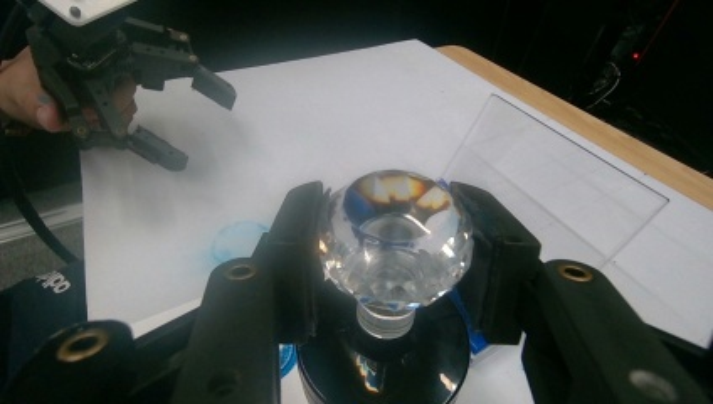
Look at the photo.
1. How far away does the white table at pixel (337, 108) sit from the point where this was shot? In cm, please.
43 cm.
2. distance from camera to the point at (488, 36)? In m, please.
1.40 m.
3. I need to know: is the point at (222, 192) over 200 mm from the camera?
Yes.
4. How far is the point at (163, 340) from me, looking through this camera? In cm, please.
7 cm.
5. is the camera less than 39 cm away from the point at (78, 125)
Yes.
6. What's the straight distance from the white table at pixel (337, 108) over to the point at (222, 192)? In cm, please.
18 cm.
